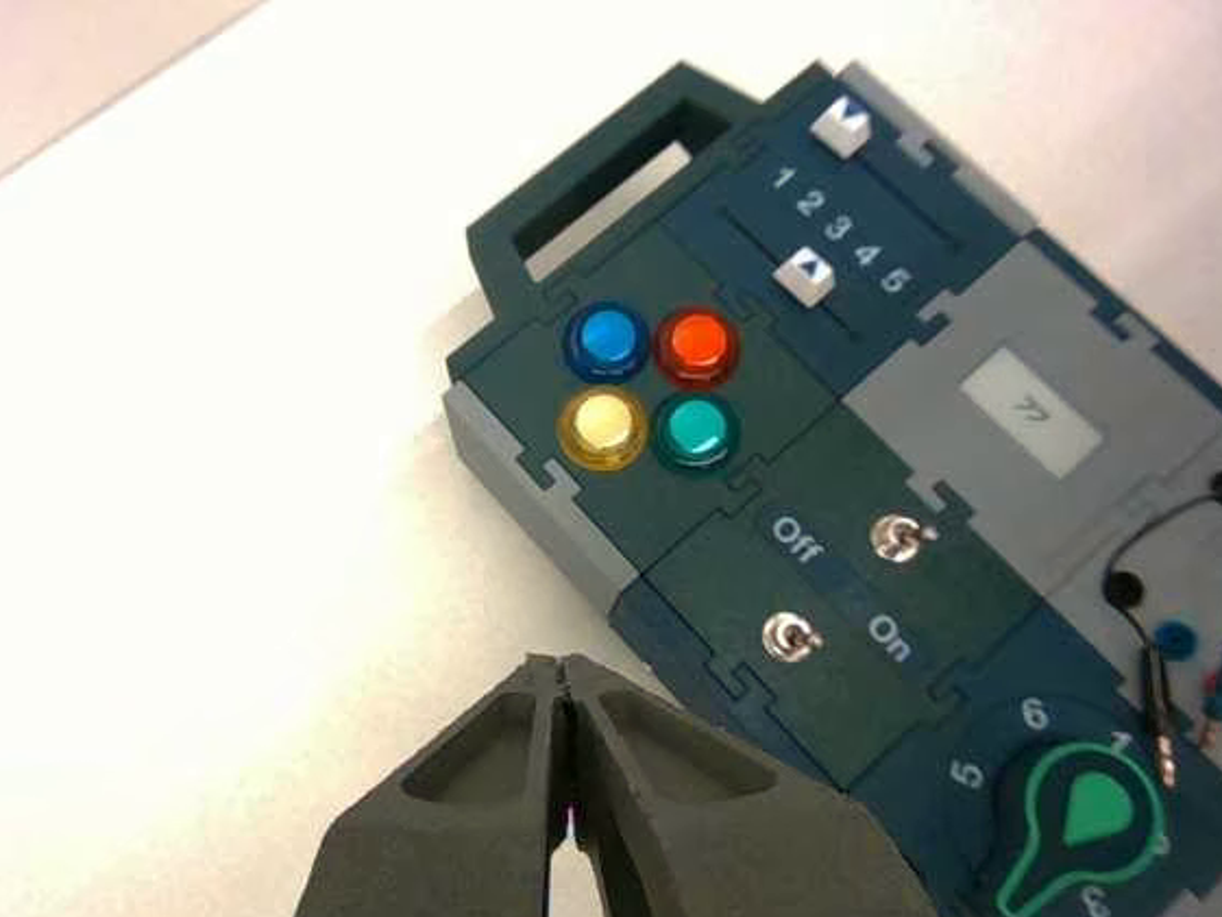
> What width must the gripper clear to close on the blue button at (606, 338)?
About 1.1 inches
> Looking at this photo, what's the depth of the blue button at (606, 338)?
About 13.6 inches
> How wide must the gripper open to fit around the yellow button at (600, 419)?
About 1.2 inches
